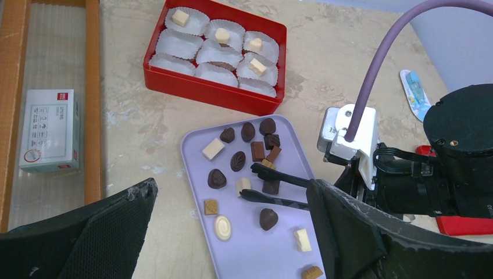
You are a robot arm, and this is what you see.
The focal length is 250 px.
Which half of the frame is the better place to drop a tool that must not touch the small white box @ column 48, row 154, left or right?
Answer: Right
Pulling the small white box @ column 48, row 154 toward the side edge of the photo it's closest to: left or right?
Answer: Left
